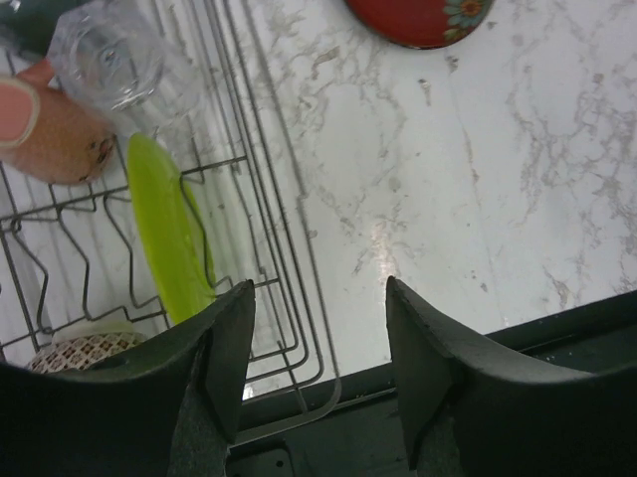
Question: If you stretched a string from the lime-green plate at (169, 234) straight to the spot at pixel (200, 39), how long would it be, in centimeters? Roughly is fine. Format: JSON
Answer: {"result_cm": 22}

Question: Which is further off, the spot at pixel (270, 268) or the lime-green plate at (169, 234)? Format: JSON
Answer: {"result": "spot at pixel (270, 268)"}

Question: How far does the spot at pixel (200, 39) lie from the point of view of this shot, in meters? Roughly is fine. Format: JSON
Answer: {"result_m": 0.35}

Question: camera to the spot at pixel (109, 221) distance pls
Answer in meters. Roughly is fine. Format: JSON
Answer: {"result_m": 0.34}

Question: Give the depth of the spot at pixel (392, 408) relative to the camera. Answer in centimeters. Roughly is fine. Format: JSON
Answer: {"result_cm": 38}

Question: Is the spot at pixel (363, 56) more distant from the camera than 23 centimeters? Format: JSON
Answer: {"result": true}

